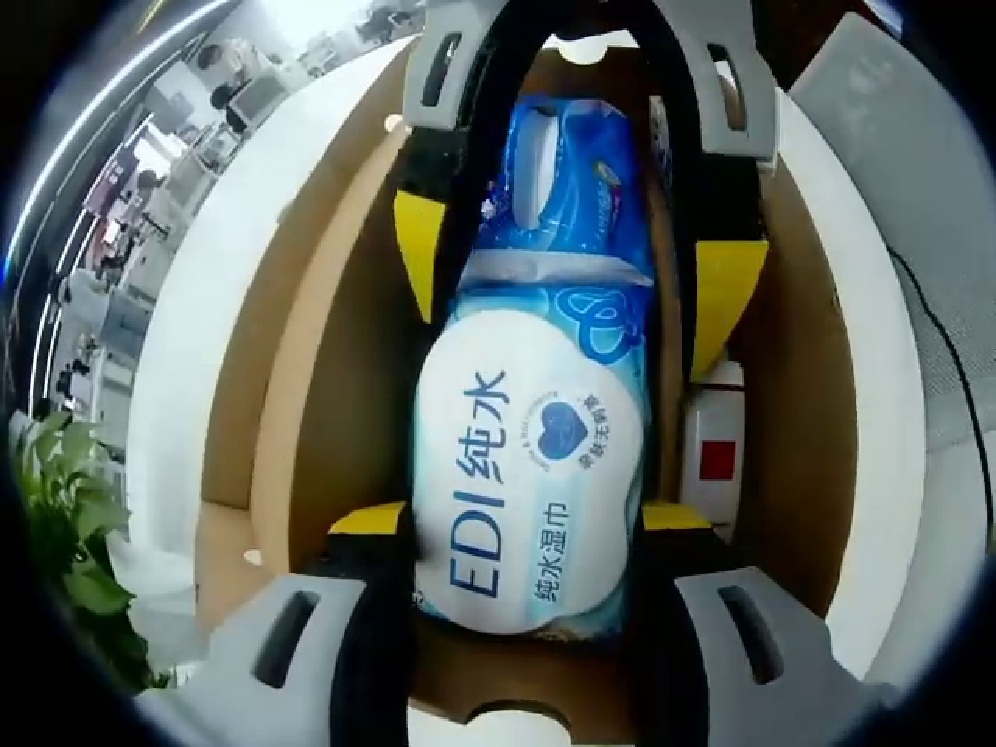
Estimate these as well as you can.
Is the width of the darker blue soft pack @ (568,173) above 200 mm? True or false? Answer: false
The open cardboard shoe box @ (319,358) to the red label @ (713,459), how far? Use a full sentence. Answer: The segment joining the open cardboard shoe box @ (319,358) and the red label @ (713,459) has a length of 0.143 m.
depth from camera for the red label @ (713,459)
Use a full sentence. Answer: From the lens, the red label @ (713,459) is about 0.106 m away.
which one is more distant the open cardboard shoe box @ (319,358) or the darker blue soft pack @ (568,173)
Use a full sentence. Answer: Between the darker blue soft pack @ (568,173) and the open cardboard shoe box @ (319,358), the one that lies farther from the camera is the darker blue soft pack.
